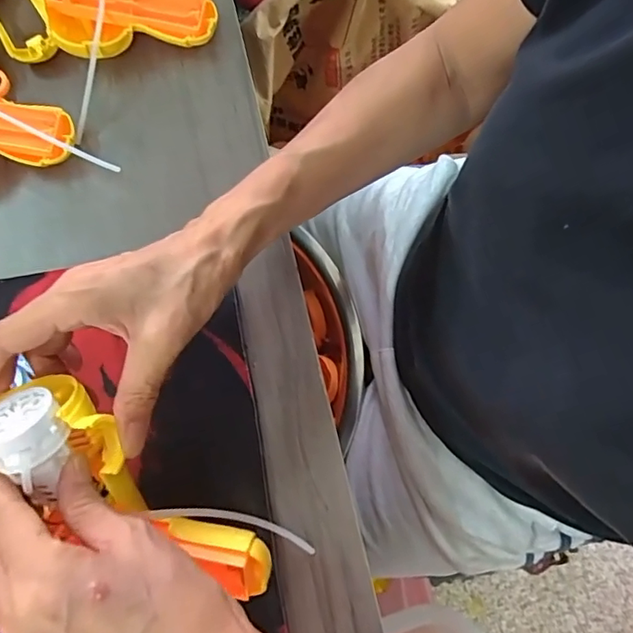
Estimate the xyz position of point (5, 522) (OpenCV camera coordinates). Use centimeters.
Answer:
(-13.3, 8.7, 23.3)

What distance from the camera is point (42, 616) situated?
0.209m

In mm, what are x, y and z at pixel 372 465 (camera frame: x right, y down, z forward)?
(51, 134, 496)

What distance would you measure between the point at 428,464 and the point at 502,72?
0.303 m

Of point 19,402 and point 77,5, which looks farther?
point 77,5

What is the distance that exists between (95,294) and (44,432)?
0.220 feet

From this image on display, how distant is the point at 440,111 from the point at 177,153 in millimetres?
193

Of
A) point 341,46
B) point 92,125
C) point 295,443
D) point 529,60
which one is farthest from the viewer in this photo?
point 341,46

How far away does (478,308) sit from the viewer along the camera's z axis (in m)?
0.296

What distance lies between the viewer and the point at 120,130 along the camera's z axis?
38.2 centimetres

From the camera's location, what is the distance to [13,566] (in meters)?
0.218

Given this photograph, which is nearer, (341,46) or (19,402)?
(19,402)

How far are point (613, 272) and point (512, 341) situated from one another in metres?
0.074

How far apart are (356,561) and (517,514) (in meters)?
0.170

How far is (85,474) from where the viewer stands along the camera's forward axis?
26.5 centimetres

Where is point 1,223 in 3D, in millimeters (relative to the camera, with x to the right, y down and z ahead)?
(-230, -69, 380)

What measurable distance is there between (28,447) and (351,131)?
0.236 metres

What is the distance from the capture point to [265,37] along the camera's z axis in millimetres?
582

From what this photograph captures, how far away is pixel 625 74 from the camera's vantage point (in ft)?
0.595

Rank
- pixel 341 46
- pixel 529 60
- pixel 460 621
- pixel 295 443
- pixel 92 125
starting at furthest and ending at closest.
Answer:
pixel 341 46, pixel 460 621, pixel 92 125, pixel 295 443, pixel 529 60

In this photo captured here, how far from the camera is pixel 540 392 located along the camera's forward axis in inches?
9.60

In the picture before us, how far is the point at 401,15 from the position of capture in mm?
659

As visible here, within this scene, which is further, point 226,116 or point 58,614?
point 226,116
